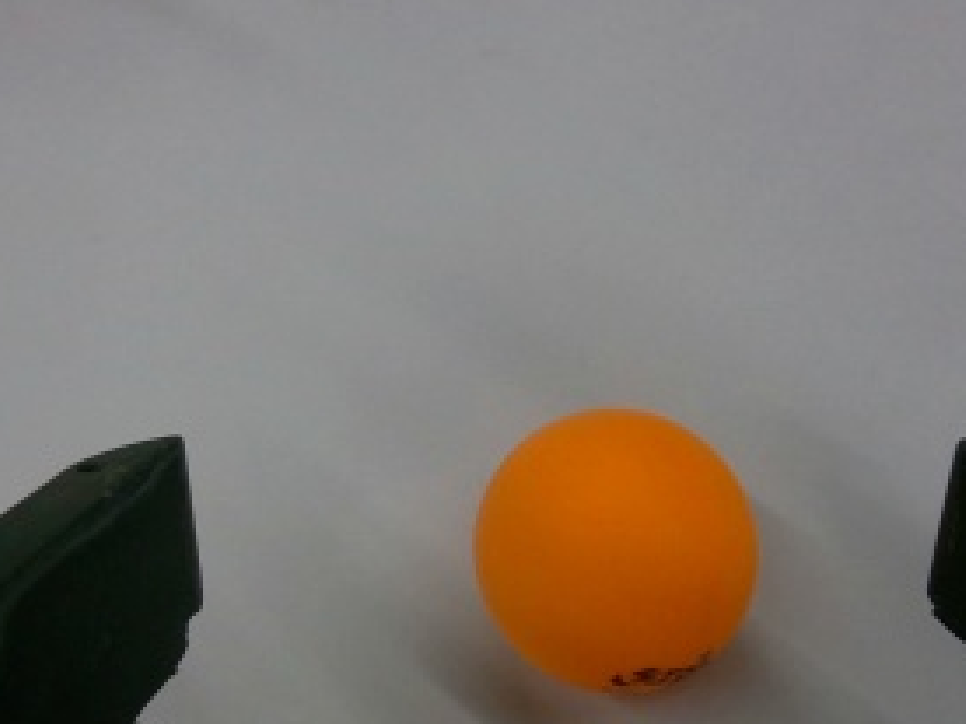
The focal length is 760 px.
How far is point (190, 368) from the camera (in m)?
0.15
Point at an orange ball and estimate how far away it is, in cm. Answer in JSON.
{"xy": [617, 529], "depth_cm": 9.2}
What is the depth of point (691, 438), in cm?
10.3
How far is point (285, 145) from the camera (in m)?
0.18
